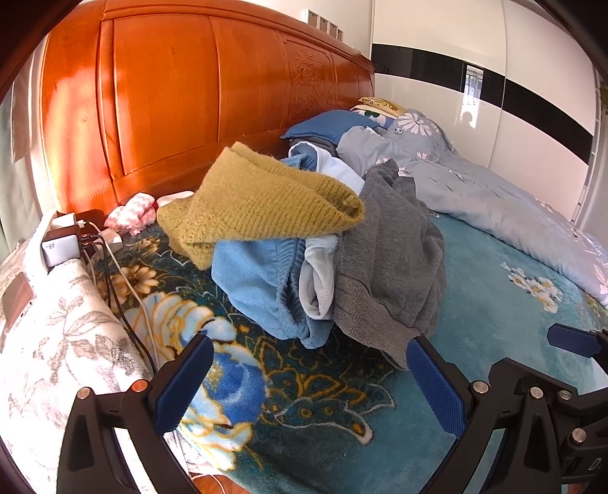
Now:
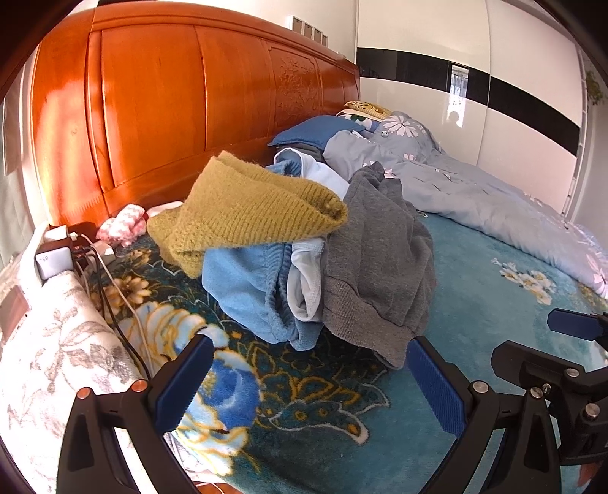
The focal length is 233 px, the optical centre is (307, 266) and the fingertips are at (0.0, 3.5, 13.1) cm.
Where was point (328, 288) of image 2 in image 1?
[341, 286]
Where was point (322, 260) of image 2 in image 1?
[335, 258]
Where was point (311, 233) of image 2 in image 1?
[326, 230]
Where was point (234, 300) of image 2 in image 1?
[244, 294]
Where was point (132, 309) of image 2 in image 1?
[139, 298]
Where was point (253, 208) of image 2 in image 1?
[268, 201]
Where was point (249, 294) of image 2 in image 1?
[260, 289]
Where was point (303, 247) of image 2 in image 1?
[316, 244]
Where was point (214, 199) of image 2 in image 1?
[227, 190]
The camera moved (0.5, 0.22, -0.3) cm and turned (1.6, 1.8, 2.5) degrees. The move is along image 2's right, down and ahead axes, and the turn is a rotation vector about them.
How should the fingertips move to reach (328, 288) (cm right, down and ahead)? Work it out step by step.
Match in image 1: (341, 286)
Lens distortion: small
With the camera's turn undone = (341, 286) rotated by (-1.6, -1.8, -2.5) degrees = (335, 291)
Parallax in x = 335 - 328 = 7 px, too small to triangulate
Estimated depth: about 17.2 cm
Right of the camera = (x - centre x) * depth / focal length = (328 - 307) * 17.2 / 233 = 1.6 cm
Down from the camera = (y - centre y) * depth / focal length = (288 - 266) * 17.2 / 233 = 1.6 cm
Offset = (right, down, depth) - fingertips = (1.6, 1.6, 17.2) - (0.0, 3.5, 13.1) = (1.6, -1.9, 4.1) cm
Would closing now pinch that exact spot? no
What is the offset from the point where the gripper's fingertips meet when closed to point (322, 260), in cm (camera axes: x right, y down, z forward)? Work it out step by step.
Match in image 1: (335, 258)
Lens distortion: small
With the camera's turn undone = (335, 258) rotated by (-1.6, -1.8, -2.5) degrees = (327, 263)
Parallax in x = 327 - 322 = 5 px, too small to triangulate
Estimated depth: about 18.5 cm
Right of the camera = (x - centre x) * depth / focal length = (322 - 307) * 18.5 / 233 = 1.2 cm
Down from the camera = (y - centre y) * depth / focal length = (260 - 266) * 18.5 / 233 = -0.5 cm
Offset = (right, down, depth) - fingertips = (1.2, -0.5, 18.5) - (0.0, 3.5, 13.1) = (1.2, -4.0, 5.4) cm
Would closing now pinch that exact spot? no
